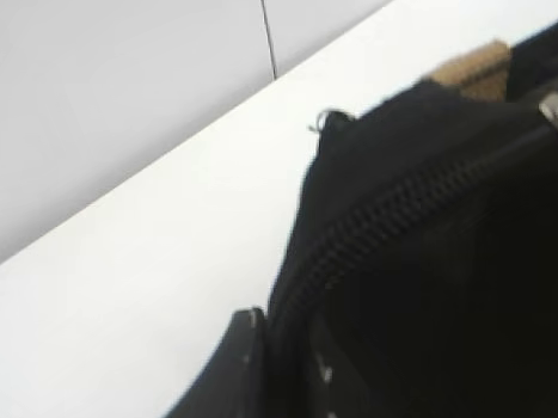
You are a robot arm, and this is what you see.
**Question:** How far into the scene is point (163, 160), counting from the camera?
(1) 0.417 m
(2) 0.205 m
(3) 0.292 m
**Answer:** (1)

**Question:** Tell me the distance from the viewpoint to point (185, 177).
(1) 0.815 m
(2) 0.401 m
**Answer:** (2)

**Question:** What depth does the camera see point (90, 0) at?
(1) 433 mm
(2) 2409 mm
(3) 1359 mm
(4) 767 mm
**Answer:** (1)

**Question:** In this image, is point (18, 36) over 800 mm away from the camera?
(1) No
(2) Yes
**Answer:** (1)

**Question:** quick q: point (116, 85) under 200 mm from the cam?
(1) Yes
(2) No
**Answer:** (2)

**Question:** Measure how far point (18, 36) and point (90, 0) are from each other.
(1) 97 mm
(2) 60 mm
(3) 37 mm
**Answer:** (2)

